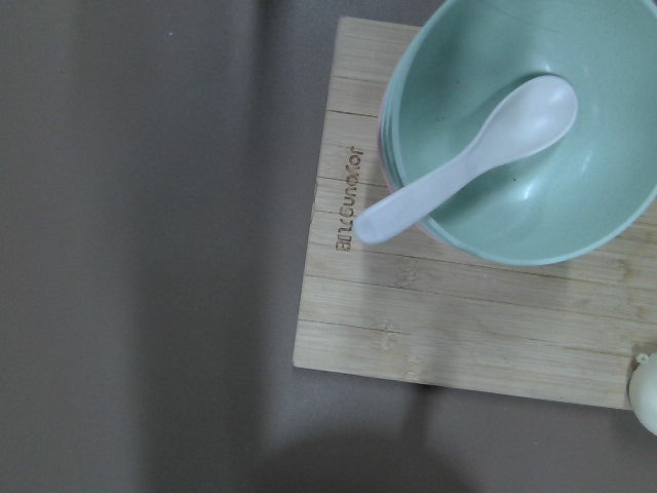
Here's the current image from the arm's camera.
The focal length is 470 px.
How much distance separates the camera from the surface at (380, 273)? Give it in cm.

33 cm

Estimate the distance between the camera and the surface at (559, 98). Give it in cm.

26 cm

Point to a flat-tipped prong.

No flat-tipped prong in view

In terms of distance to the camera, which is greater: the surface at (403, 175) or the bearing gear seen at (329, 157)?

Bearing gear not visible

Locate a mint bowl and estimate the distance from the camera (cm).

(575, 195), 26 cm

